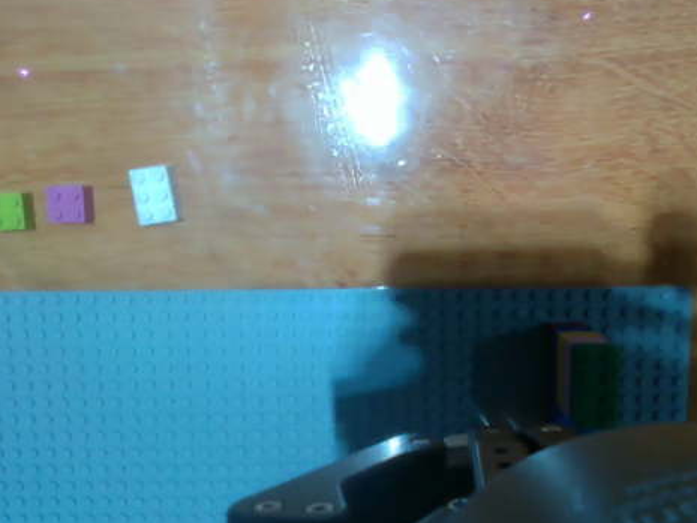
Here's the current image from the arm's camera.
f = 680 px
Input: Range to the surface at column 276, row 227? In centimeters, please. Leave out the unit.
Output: 30.4
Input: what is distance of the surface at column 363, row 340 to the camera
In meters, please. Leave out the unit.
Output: 0.305
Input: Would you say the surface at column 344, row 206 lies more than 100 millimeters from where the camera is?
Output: Yes
